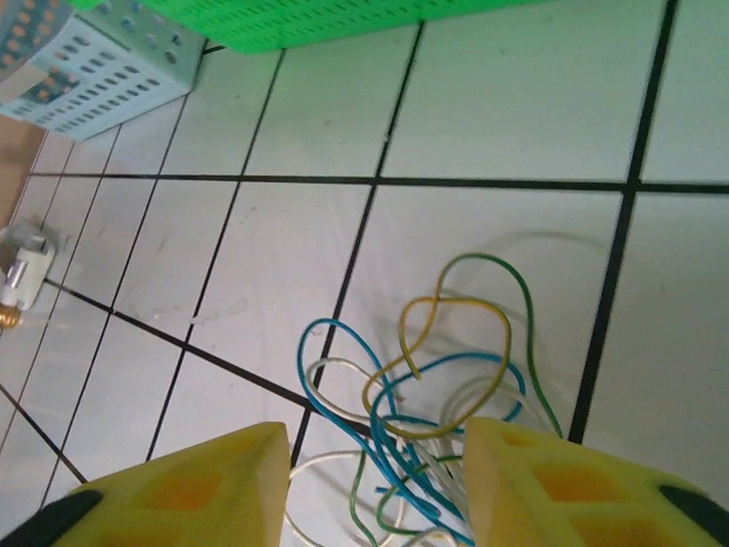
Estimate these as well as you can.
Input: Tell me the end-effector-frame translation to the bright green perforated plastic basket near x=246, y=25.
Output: 6.4 cm to the left, 8.6 cm up, 19.9 cm forward.
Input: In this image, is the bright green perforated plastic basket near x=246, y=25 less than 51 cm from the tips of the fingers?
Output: Yes.
